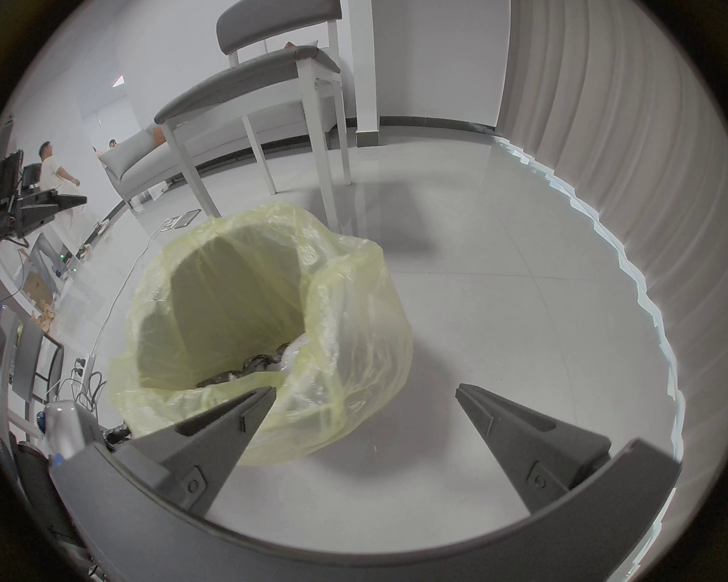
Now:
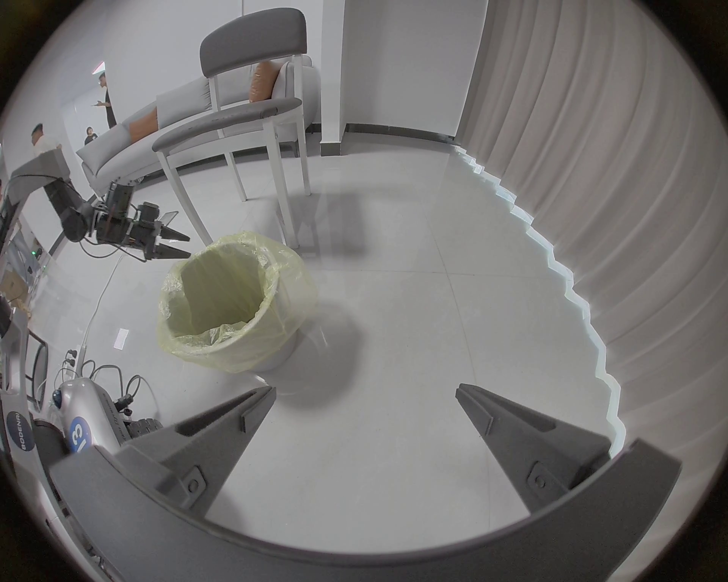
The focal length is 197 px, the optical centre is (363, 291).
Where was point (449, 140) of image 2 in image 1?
[488, 130]
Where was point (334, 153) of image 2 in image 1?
[372, 143]
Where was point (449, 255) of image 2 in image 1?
[529, 254]
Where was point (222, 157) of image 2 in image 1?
[249, 155]
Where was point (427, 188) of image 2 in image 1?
[483, 177]
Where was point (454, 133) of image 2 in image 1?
[494, 122]
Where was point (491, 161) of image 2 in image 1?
[542, 149]
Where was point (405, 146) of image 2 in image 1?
[446, 137]
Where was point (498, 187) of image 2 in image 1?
[552, 178]
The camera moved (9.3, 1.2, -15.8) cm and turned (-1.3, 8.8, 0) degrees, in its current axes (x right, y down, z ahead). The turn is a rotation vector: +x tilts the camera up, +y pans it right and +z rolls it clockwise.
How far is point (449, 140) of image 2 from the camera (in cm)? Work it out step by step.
Same point in image 1: (488, 130)
Lens distortion: too large to triangulate
Estimated depth: about 163.6 cm
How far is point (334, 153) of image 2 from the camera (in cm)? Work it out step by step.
Same point in image 1: (372, 143)
Lens distortion: too large to triangulate
Estimated depth: about 117.0 cm
